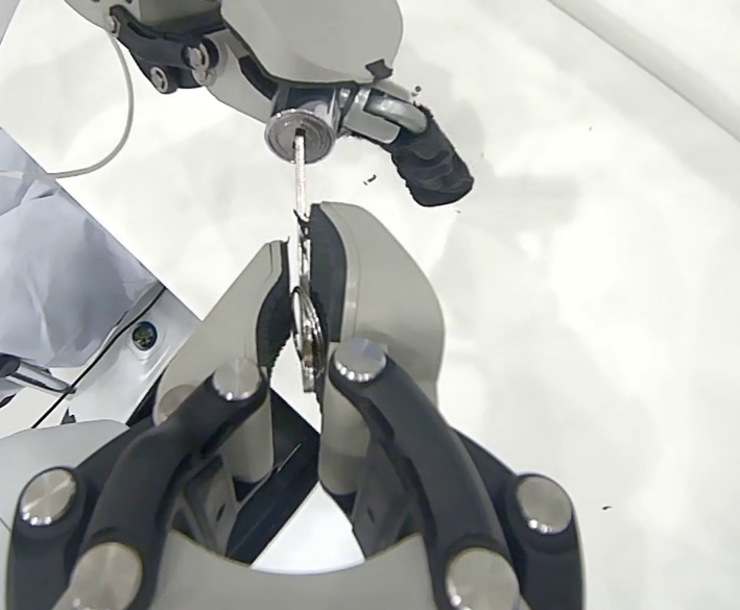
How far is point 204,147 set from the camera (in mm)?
464

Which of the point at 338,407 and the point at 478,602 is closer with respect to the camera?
the point at 478,602

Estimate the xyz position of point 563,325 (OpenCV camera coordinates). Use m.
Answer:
(0.148, 0.016, 0.407)

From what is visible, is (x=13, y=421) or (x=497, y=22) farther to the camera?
(x=13, y=421)

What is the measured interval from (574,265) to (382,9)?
30.9 centimetres

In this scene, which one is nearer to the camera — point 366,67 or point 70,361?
point 366,67

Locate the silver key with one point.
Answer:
(305, 323)

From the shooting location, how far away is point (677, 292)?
38.3 cm

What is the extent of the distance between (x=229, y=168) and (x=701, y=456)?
0.46m

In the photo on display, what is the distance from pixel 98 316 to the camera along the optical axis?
0.65m

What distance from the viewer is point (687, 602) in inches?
16.20

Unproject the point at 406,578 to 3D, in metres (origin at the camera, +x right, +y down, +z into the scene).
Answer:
(0.004, 0.034, 0.066)

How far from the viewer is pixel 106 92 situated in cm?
47.8

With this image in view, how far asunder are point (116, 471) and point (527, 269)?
0.38 metres

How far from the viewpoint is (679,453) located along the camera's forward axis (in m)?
0.40

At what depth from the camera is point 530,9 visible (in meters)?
0.38

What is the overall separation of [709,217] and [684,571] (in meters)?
0.27

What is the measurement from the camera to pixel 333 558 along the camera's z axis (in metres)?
0.80
